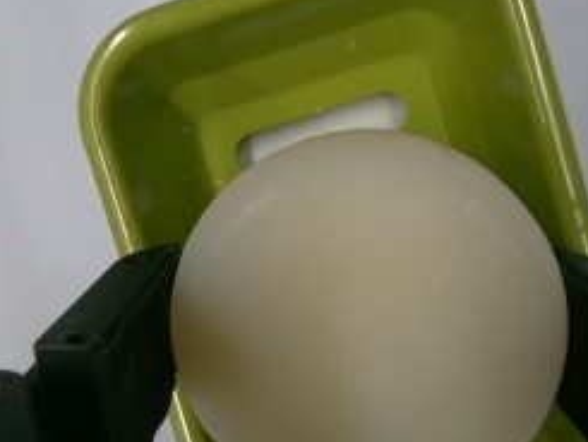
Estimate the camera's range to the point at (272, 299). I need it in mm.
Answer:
75 millimeters.
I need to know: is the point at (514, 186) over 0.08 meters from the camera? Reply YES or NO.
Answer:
YES.
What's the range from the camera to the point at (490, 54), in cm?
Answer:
10.6 centimeters.
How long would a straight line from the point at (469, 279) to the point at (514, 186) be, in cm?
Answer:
4.8 centimeters.
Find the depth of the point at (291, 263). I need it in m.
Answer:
0.074 meters.
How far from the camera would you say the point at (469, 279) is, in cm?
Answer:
7.2 centimeters.
